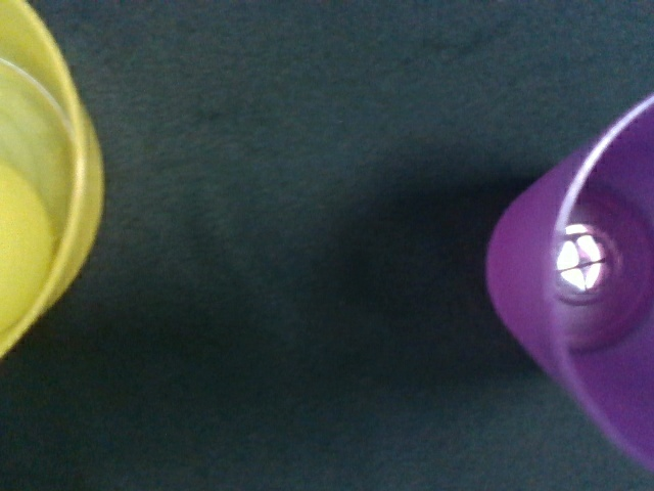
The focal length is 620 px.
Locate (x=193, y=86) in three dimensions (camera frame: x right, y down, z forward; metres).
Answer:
(-0.042, -0.050, 0.195)

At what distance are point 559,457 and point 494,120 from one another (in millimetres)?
106

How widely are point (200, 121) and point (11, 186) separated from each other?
2.36 inches

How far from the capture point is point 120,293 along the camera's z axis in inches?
7.68

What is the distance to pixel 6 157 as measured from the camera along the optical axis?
192 millimetres

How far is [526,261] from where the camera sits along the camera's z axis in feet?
0.436

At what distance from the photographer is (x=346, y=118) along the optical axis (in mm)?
194

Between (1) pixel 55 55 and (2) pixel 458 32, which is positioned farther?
(2) pixel 458 32

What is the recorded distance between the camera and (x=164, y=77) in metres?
0.195

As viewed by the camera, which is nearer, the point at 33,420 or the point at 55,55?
the point at 55,55

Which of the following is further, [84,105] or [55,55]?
[84,105]

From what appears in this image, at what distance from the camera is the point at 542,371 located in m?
0.192

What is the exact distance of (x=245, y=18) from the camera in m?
0.195

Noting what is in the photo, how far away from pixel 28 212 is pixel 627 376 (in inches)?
7.11

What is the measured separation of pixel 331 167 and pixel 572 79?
3.10 inches

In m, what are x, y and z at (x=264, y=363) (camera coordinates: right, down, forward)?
(-0.020, 0.037, 0.194)

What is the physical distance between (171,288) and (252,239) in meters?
0.030

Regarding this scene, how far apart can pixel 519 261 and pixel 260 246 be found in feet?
0.277

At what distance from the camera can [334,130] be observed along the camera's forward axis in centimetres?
19.4

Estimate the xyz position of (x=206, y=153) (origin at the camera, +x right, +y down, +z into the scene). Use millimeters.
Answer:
(-38, -29, 195)

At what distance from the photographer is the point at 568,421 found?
19.2cm
